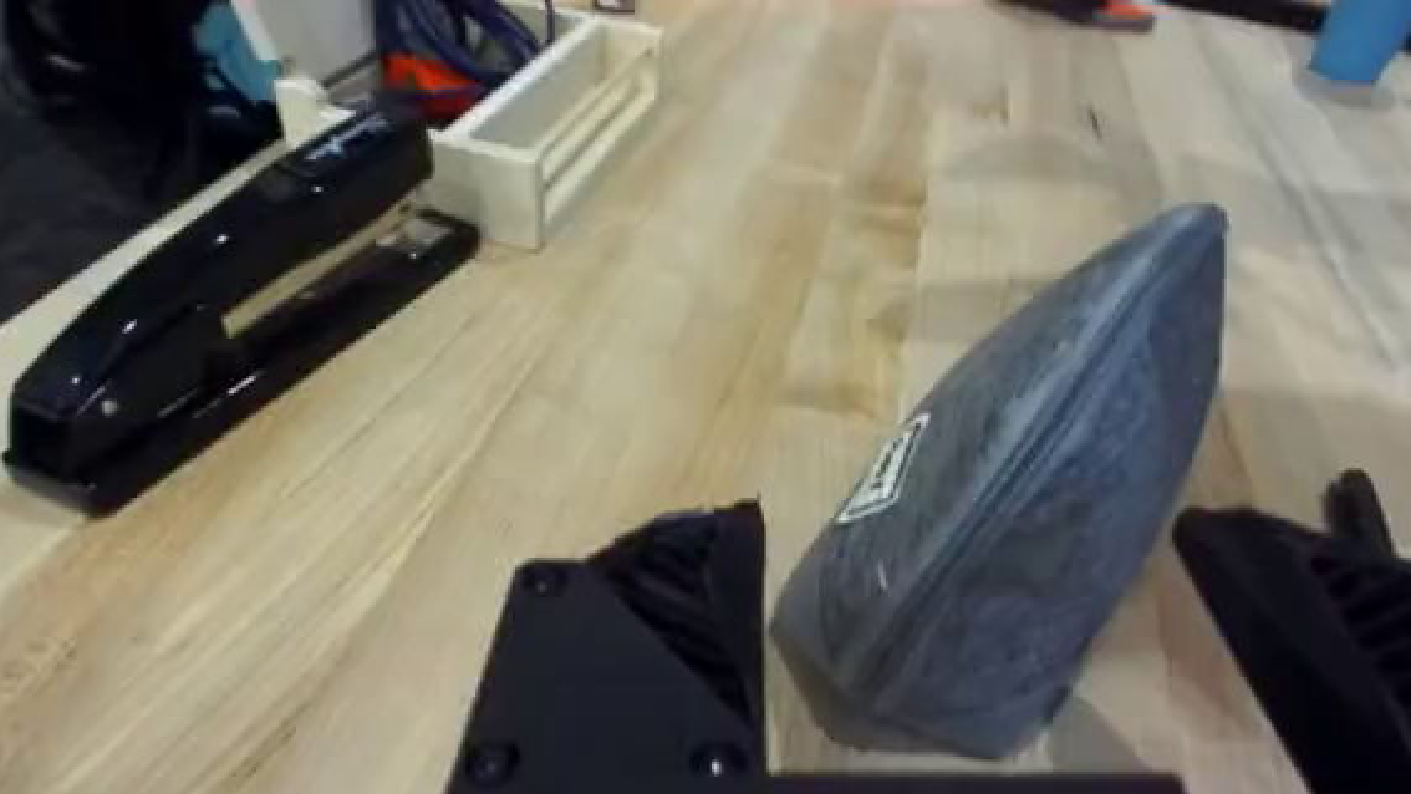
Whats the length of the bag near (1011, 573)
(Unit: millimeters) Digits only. 191
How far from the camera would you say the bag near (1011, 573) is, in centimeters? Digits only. 20.5
